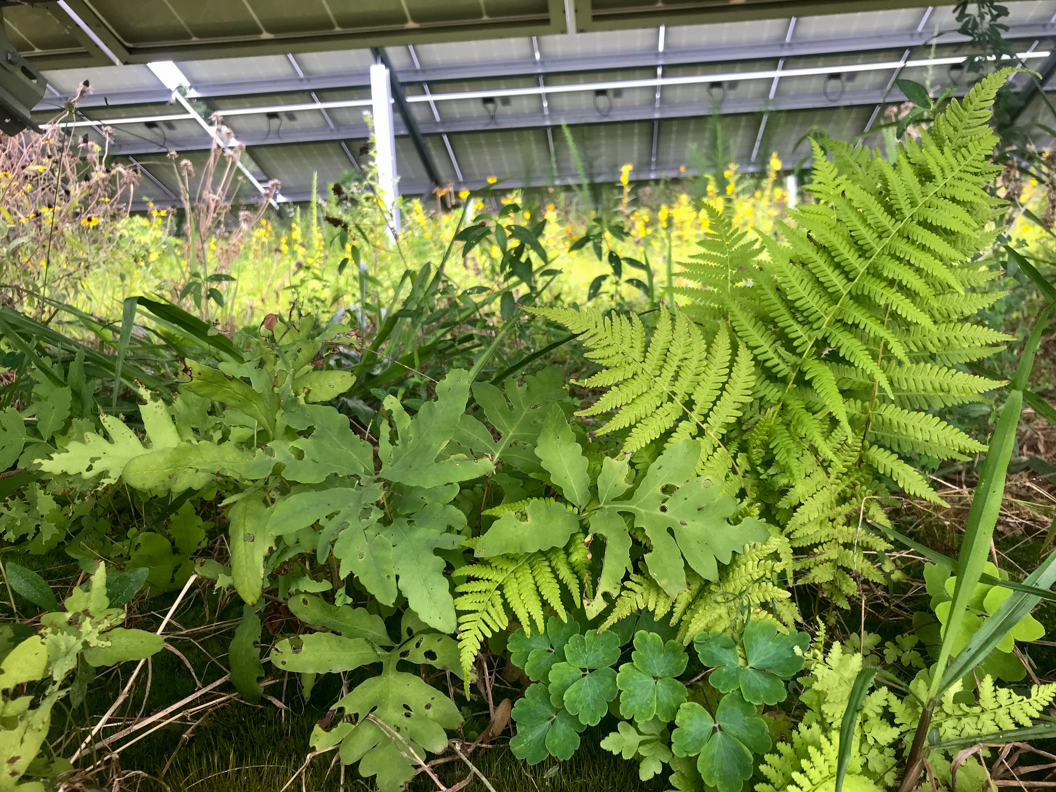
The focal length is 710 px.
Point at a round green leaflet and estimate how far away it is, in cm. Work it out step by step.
Pixel: (759, 660)
Endpoints: (700, 660), (802, 660)
Size in the image = 802 - 700 = 102 px
Actual size ≈ 5.7 cm
Distance from the camera = focal length × actual size / size in the image = 710 × 5.7 / 102 = 39.7 cm
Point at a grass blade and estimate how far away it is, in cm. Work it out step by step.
Pixel: (124, 343)
Endpoints: (113, 408), (132, 297)
Size in the image = √((132 - 113)² + (408 - 297)²) = 113 px
Actual size ≈ 9.0 cm
Distance from the camera = focal length × actual size / size in the image = 710 × 9.0 / 113 = 56.5 cm
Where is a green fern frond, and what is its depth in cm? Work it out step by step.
Pixel: (513, 594)
Endpoints: (458, 624), (582, 543)
Size in the image = √((582 - 458)² + (624 - 543)²) = 148 px
Actual size ≈ 8.5 cm
Distance from the camera = focal length × actual size / size in the image = 710 × 8.5 / 148 = 40.8 cm
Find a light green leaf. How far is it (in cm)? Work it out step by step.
Pixel: (183, 467)
Endpoints: (71, 444), (250, 456)
Size in the image = √((250 - 71)² + (456 - 444)²) = 179 px
Actual size ≈ 10.2 cm
Distance from the camera = focal length × actual size / size in the image = 710 × 10.2 / 179 = 40.5 cm
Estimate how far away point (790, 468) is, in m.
0.44
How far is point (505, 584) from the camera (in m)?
0.41
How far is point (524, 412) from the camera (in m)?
0.51
